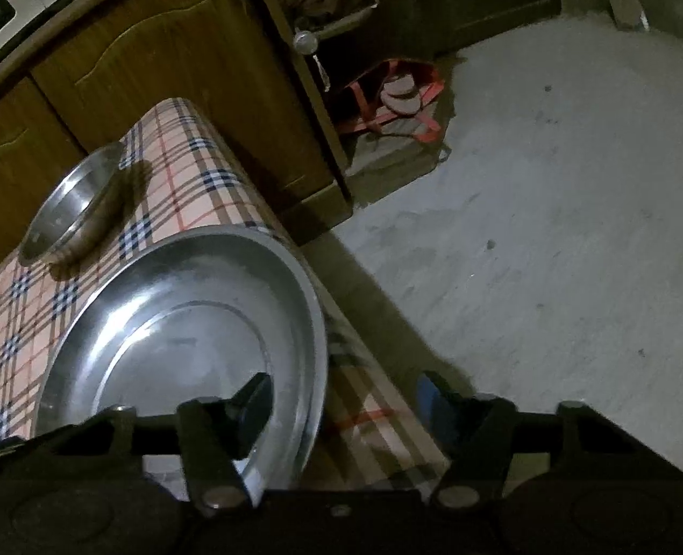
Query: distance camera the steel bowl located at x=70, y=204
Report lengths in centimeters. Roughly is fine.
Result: It's 40 centimeters away.
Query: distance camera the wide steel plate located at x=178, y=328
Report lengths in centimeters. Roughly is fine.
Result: It's 23 centimeters away.
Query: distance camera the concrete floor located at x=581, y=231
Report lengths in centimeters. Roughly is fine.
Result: It's 71 centimeters away.
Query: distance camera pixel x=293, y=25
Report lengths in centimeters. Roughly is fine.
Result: It's 70 centimeters away.
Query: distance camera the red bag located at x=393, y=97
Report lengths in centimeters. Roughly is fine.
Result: It's 91 centimeters away.
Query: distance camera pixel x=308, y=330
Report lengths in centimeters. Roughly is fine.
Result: It's 17 centimeters away.
